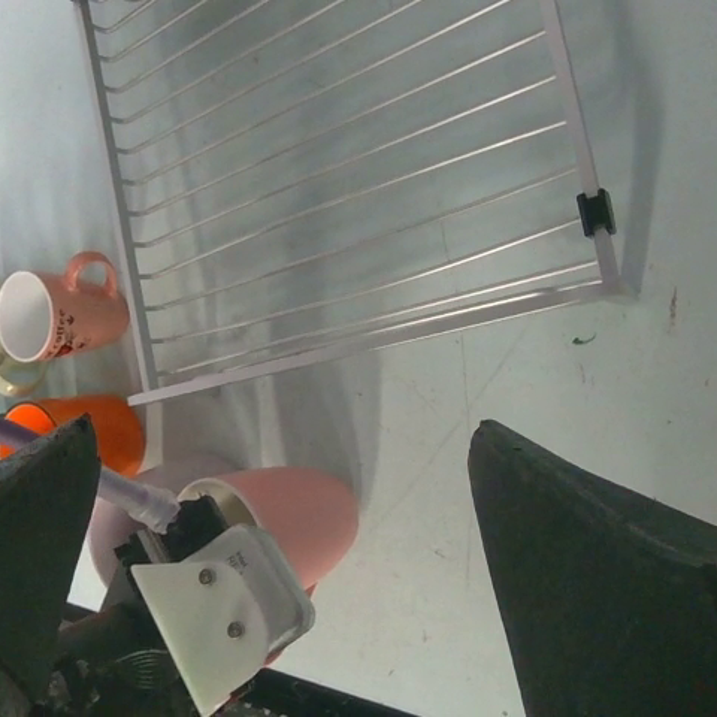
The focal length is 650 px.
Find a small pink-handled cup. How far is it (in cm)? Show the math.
Position in the image: (61, 314)
Edges: (48, 273), (72, 352)
Size in pixels = sqrt((72 - 48)^2 + (352 - 273)^2) = 83 px
Real size: about 6.1 cm
Depth = focal length * real size / size in pixels = 650 * 6.1 / 83 = 47.8 cm
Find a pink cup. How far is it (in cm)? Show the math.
Position in the image: (295, 501)
Edges: (237, 472), (346, 551)
Size in pixels = sqrt((346 - 237)^2 + (551 - 472)^2) = 135 px
Real size: about 8.4 cm
Depth = focal length * real size / size in pixels = 650 * 8.4 / 135 = 40.4 cm
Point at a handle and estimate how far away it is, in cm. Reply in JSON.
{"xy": [87, 257], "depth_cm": 47.8}
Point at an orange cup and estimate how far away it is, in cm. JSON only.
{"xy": [123, 429], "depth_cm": 52.9}
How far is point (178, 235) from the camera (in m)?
0.511
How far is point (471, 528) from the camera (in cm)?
39.9
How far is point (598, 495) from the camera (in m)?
0.098
